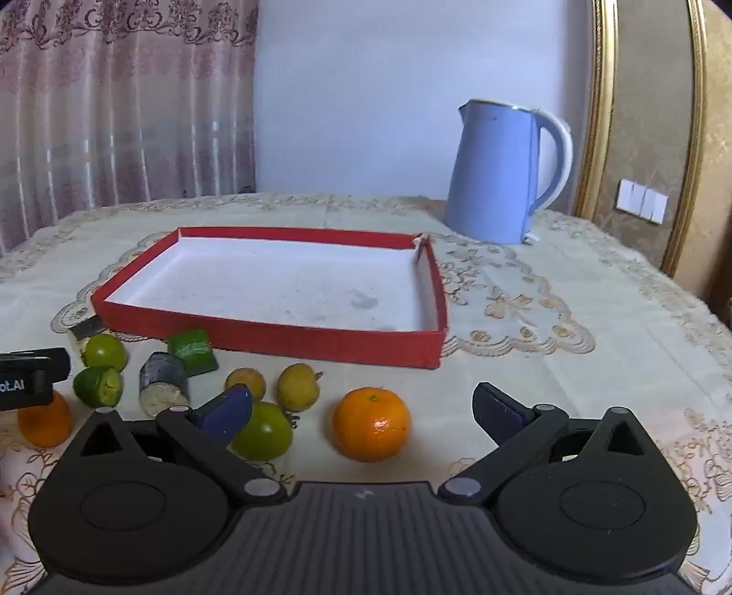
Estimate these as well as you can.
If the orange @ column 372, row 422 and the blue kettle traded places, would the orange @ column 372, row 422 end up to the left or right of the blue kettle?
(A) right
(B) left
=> A
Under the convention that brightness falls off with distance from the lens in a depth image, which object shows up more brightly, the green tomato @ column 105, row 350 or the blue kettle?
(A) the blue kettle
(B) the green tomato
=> B
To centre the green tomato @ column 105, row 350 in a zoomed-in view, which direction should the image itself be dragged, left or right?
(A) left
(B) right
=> B
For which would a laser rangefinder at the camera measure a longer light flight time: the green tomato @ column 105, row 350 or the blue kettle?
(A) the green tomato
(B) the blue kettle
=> B
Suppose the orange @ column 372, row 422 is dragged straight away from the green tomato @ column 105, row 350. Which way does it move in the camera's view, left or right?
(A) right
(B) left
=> A
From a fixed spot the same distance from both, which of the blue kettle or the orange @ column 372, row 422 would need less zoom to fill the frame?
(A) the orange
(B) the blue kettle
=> B
